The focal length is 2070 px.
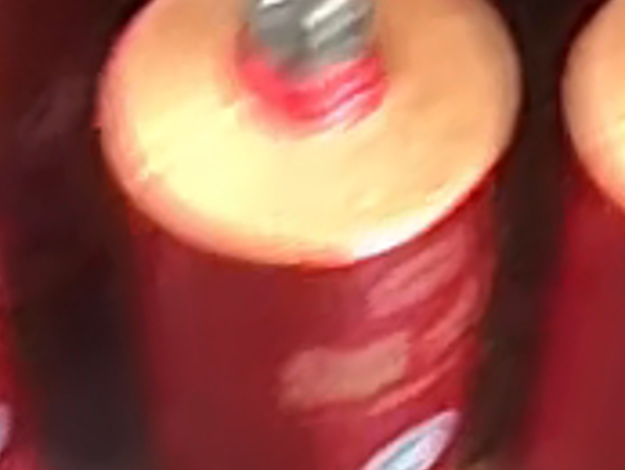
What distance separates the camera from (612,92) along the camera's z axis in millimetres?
432

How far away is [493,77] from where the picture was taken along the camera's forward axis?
435 mm

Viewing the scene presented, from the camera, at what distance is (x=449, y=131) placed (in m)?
0.43

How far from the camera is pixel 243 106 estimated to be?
1.390ft

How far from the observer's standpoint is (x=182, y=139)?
16.64 inches

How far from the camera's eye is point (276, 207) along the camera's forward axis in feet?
1.37

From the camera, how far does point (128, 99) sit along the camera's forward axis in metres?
0.43

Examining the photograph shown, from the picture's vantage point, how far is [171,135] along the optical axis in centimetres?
42.3
